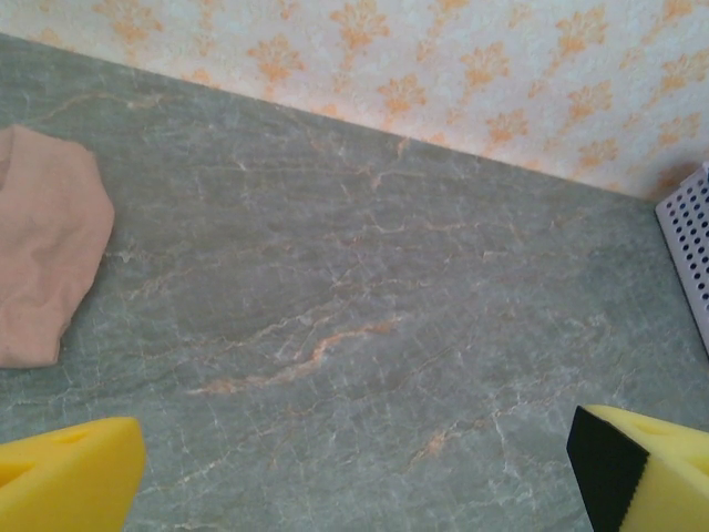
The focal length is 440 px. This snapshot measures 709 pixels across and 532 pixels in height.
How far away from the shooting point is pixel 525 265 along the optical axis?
0.467 metres

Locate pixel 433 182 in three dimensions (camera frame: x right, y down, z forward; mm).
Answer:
(95, -95, 488)

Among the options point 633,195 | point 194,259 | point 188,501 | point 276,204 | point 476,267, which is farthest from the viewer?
point 633,195

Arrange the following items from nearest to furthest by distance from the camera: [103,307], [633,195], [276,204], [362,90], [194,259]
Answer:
[103,307], [194,259], [276,204], [362,90], [633,195]

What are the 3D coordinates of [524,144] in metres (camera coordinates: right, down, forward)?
(0.224, -0.156, 0.554)

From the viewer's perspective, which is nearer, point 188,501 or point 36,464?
point 36,464

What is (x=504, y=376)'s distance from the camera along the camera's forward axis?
1.259 feet

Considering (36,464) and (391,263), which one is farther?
(391,263)

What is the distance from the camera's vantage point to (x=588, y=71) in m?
0.470

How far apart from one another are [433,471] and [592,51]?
0.443m

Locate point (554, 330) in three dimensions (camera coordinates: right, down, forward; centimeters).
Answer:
(20.5, 6.4, 43.2)

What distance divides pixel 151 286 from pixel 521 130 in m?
0.455

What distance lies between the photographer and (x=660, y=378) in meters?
0.447

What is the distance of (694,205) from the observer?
21.81 inches

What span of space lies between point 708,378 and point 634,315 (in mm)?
100

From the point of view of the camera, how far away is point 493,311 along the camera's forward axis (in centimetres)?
41.8

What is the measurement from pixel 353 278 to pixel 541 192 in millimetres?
306

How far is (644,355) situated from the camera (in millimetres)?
456

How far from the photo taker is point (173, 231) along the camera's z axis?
350 millimetres

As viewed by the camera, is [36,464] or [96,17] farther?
[96,17]

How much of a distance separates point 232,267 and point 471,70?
0.330m

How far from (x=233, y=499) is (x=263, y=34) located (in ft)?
1.326

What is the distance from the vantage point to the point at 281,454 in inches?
11.46
